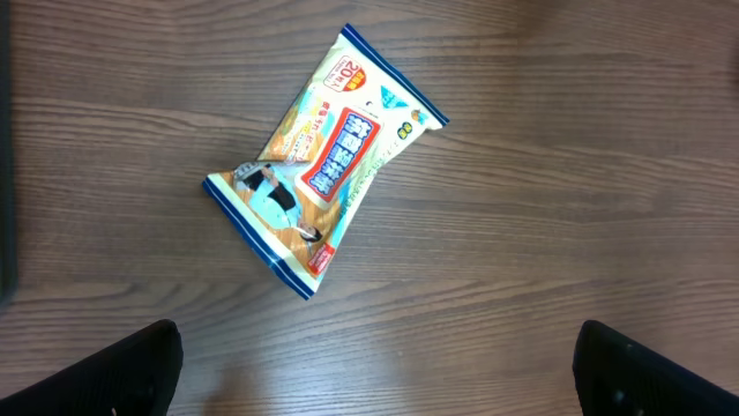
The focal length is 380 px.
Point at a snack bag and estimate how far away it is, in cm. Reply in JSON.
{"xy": [289, 197], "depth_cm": 32.8}
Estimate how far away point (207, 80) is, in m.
0.348
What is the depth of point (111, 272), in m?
0.342
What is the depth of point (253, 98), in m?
0.359
